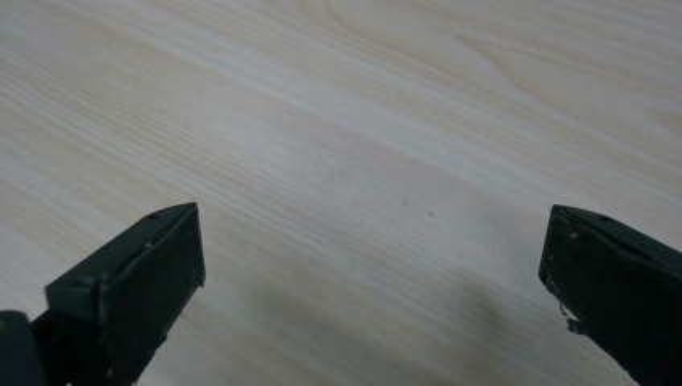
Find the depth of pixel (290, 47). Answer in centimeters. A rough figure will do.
I'd estimate 16 cm.
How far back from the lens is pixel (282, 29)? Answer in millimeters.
Estimated at 168 mm.
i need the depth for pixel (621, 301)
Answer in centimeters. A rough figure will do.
Looks like 7 cm.
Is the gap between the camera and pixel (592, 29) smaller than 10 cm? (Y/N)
N.
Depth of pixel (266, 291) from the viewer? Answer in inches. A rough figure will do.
Maybe 5 in.
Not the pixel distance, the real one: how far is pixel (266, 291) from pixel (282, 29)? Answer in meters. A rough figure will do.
Somewhere around 0.12 m.
